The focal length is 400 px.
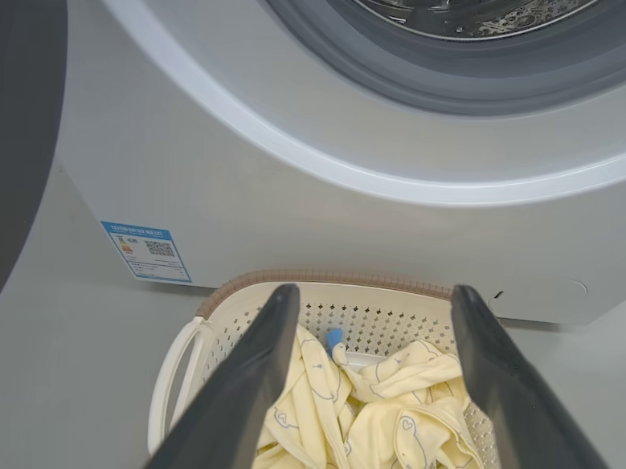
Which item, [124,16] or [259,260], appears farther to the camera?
[259,260]

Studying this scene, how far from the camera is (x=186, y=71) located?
0.264 metres

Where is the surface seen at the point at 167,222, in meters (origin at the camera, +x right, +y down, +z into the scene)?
(-0.131, -0.010, 0.385)

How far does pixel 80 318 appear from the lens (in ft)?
1.607

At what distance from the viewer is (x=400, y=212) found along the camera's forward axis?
332 millimetres

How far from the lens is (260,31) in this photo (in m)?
0.244

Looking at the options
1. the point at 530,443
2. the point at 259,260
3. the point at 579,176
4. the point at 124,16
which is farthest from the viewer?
the point at 259,260

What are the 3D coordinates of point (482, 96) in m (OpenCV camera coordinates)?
(0.114, -0.094, 0.255)

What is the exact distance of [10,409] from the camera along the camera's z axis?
429 mm

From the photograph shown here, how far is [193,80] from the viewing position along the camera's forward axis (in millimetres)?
267

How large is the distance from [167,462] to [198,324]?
0.283 metres

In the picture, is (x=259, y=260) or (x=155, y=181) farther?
(x=259, y=260)

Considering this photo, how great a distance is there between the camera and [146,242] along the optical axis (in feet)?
1.374

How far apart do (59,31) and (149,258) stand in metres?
0.293

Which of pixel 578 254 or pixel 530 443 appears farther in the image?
pixel 578 254

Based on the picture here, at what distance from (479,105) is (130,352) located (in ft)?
1.430

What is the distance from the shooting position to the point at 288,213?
1.152 feet

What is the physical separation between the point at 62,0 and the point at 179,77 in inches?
3.43

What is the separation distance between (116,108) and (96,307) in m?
0.297

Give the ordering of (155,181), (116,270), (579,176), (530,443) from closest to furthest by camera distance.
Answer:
(530,443)
(579,176)
(155,181)
(116,270)

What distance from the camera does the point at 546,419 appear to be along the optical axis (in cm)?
6.1

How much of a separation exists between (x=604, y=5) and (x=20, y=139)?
1.051 feet

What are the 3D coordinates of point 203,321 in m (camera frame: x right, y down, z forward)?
(-0.089, 0.073, 0.343)
